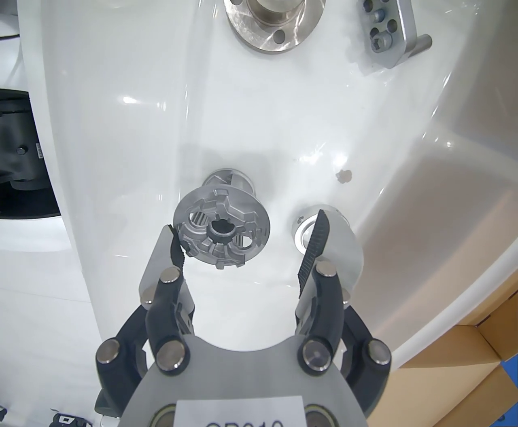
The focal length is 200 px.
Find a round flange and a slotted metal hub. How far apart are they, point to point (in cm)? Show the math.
Round flange: at (268, 26), depth ≈ 10.5 cm
Slotted metal hub: at (221, 224), depth ≈ 11.6 cm
Gap across the image ≈ 11.8 cm
Depth gap = 11.6 - 10.5 = 1.1 cm
Distance = sqrt(gap across the image^2 + depth gap^2) = sqrt(11.8^2 + 1.1^2) = 11.9 cm
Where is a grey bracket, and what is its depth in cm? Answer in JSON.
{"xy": [391, 37], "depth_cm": 9.7}
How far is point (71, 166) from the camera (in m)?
0.15
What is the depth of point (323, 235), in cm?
10.0
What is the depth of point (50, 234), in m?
0.51
